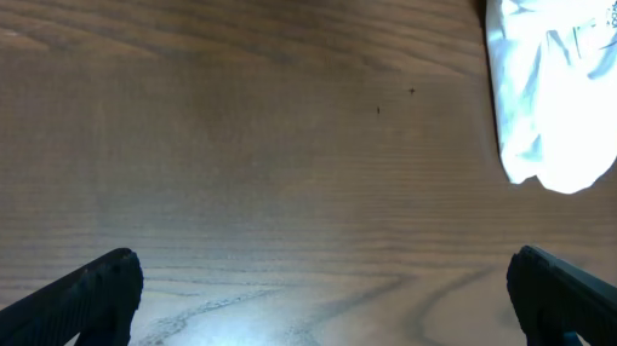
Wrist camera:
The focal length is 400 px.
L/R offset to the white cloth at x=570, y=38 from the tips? Right: 214 mm
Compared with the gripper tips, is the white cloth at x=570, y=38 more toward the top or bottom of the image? Top
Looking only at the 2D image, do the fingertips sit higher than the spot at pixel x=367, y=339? Yes
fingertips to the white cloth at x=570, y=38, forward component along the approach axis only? 274 mm
